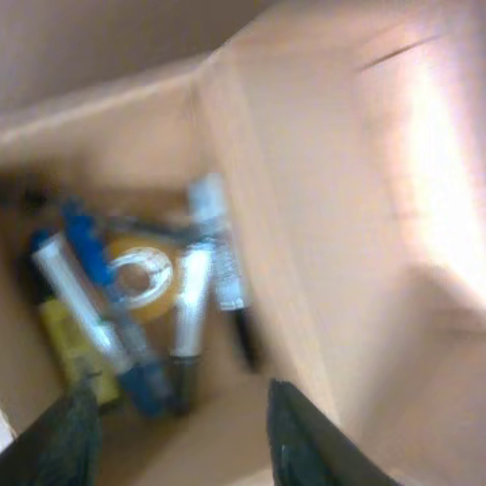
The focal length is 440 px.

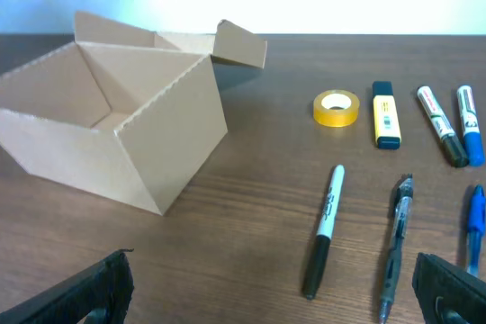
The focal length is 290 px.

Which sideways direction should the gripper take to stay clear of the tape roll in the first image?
Right
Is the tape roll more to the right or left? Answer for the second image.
Right
